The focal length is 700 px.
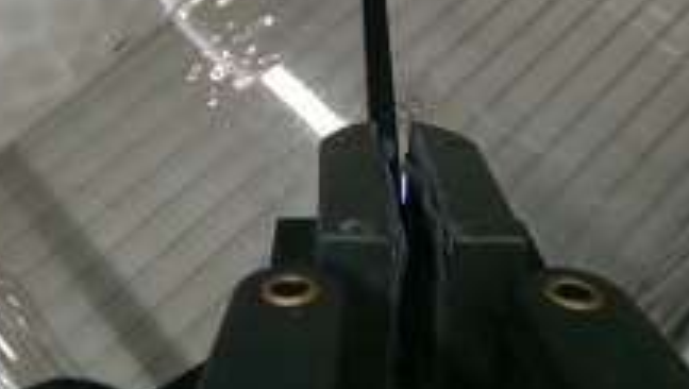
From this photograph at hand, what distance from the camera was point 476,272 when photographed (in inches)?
2.92

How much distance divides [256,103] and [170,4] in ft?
0.140

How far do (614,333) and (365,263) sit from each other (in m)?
0.025

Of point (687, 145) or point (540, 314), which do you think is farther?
point (687, 145)

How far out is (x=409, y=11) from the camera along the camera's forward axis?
0.700 feet

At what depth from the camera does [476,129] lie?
20.1cm

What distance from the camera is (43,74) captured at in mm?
192

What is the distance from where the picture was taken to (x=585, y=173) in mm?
196

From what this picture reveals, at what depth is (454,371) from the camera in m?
0.077

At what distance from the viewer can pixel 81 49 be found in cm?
19.5

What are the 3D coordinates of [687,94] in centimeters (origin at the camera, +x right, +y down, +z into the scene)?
(10.0, -3.0, 20.4)

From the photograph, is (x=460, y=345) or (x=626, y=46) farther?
(x=626, y=46)

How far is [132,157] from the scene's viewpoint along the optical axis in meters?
0.199

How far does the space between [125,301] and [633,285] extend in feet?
0.438

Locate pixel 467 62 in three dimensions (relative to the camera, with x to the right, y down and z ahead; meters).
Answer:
(0.037, -0.040, 0.208)

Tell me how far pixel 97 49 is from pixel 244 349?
0.161 metres
